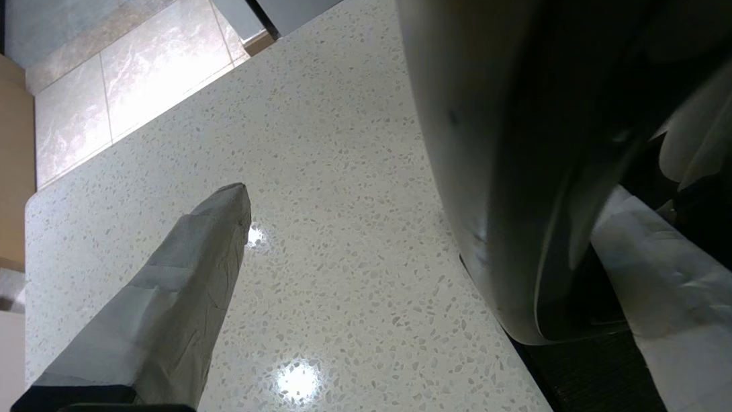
Input: Which is at a greater distance from the camera, the surface at <276, 93> or the surface at <3, 292>?
Output: the surface at <3, 292>
Input: Which is at a greater distance from the camera, the surface at <383, 21> or the surface at <51, 89>?
Output: the surface at <51, 89>
Input: Which is at a greater distance from the camera, the surface at <461, 384> or the surface at <375, 189>?
Output: the surface at <375, 189>
Input: Depth estimate for the surface at <373, 148>, please.
Output: 295 mm
Input: How far apart are the surface at <373, 148> and the surface at <276, 93> in real space, point to point?
Output: 104 mm
